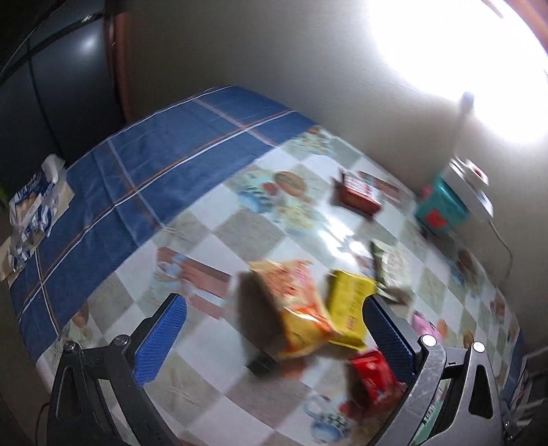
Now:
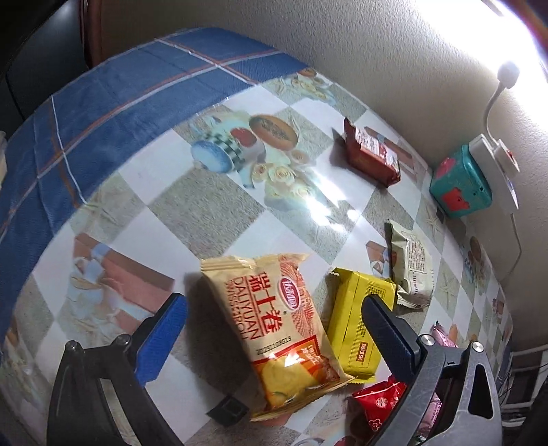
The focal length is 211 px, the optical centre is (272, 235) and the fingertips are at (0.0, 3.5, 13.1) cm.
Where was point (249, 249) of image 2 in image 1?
[277, 258]
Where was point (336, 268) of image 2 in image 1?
[333, 270]
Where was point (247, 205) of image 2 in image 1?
[275, 233]
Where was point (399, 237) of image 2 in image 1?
[379, 250]
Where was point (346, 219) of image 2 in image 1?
[339, 240]
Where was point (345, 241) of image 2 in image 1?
[339, 254]
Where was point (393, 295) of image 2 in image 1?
[373, 288]
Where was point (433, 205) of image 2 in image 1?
[417, 226]
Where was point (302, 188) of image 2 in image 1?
[310, 222]
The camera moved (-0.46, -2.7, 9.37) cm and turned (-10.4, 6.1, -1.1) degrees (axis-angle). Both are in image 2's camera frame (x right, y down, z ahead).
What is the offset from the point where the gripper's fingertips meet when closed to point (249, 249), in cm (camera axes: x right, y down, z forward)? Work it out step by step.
Same point in image 1: (277, 258)
Lens distortion: small
Corrected for the turn = (277, 258) rotated by (10.4, -6.1, 1.1) degrees = (254, 219)
Disparity in y = 219 - 249 = -30 px
Pixels from centre = 219 - 235 = -16 px
Depth = (focal length · move down - pixels from centre · move ahead) / disparity = (211 · (-2.7) - (-16) · 9.37) / (-30) = (-569.7 - (-149.92)) / (-30) = -419.78 / (-30) = 14.0 cm
Right of the camera = (x - centre x) · depth / focal length = (249 - 272) · 14.0 / 211 = -1.5 cm
Down from the camera = (y - centre y) · depth / focal length = (249 - 235) · 14.0 / 211 = 0.9 cm
Offset = (right, down, depth) - fingertips = (-1.5, 0.9, 14.0) - (0.0, 3.5, 13.1) = (-1.5, -2.6, 0.9) cm
Between the fingers? no
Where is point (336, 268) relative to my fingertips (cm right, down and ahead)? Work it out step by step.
Same point in image 1: (333, 270)
Lens distortion: small
Corrected for the turn = (333, 270) rotated by (10.4, -6.1, 1.1) degrees = (308, 232)
Disparity in y = 232 - 268 = -36 px
Pixels from centre = 232 - 235 = -3 px
Depth = (focal length · move down - pixels from centre · move ahead) / disparity = (211 · (-2.7) - (-3) · 9.37) / (-36) = (-569.7 - (-28.11)) / (-36) = -541.59 / (-36) = 15.0 cm
Right of the camera = (x - centre x) · depth / focal length = (336 - 272) · 15.0 / 211 = 4.5 cm
Down from the camera = (y - centre y) · depth / focal length = (268 - 235) · 15.0 / 211 = 2.3 cm
Offset = (right, down, depth) - fingertips = (4.5, 2.3, 15.0) - (0.0, 3.5, 13.1) = (4.5, -1.2, 1.9) cm
Between the fingers? no
